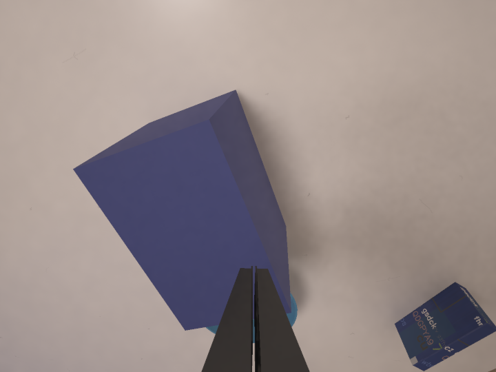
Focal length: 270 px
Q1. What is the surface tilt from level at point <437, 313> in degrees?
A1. Approximately 90 degrees

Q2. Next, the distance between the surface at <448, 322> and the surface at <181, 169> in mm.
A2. Approximately 286 millimeters

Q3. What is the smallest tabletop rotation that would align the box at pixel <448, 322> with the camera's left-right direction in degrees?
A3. Approximately 59 degrees

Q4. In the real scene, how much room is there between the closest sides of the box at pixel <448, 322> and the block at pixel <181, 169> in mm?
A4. Approximately 174 millimeters

